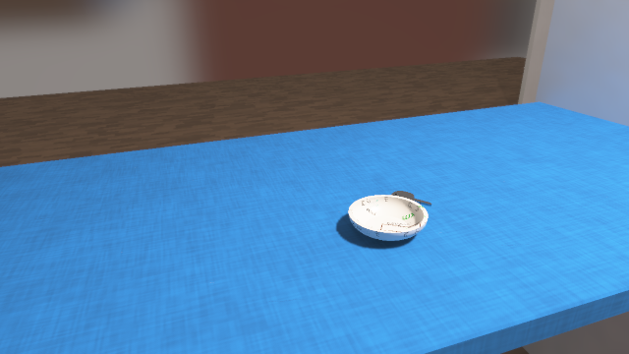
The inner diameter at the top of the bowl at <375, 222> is 74mm.
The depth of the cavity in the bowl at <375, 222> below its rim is 18mm.
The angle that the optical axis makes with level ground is 24 deg.
